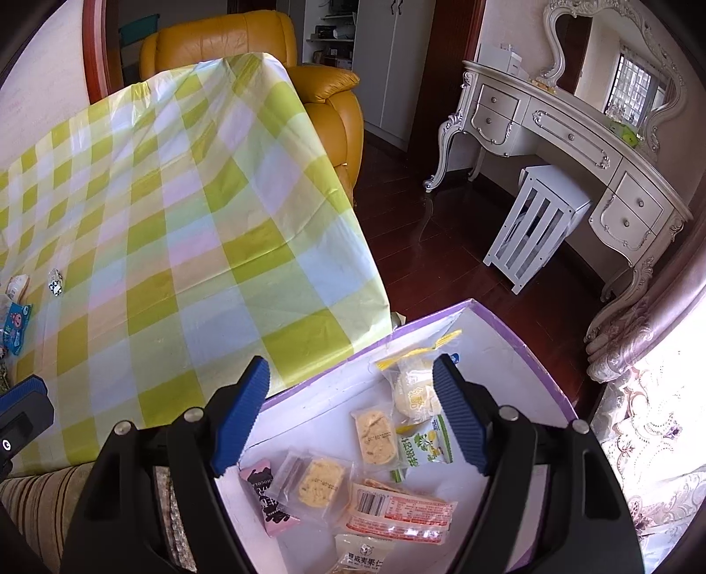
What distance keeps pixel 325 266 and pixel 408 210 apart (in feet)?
3.943

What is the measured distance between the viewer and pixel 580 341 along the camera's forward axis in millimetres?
922

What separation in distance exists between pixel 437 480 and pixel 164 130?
2.173 feet

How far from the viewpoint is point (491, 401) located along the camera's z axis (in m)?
0.078

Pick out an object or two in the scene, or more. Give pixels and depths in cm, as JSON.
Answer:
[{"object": "barcode packet", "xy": [397, 512], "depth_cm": 18.9}, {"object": "snack packets", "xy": [375, 435], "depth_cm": 25.9}, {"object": "purple-rimmed box", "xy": [521, 349], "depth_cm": 23.2}]

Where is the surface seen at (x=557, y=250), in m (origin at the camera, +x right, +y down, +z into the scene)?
(1.198, -0.238, 1.244)

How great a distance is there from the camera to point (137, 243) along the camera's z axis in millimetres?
236

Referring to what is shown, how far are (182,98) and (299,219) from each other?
0.418 metres

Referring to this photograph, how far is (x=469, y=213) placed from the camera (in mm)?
1374

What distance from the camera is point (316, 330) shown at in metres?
0.198

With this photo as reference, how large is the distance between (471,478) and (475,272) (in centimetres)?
99.8

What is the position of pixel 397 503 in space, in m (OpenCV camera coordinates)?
(0.043, 0.199, 0.196)

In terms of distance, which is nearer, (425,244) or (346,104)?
(346,104)

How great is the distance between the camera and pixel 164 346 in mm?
174

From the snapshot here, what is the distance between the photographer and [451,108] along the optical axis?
111.0cm

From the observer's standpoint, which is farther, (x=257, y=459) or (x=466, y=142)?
(x=466, y=142)

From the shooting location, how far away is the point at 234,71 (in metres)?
0.271

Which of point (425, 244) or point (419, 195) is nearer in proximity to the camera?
point (425, 244)
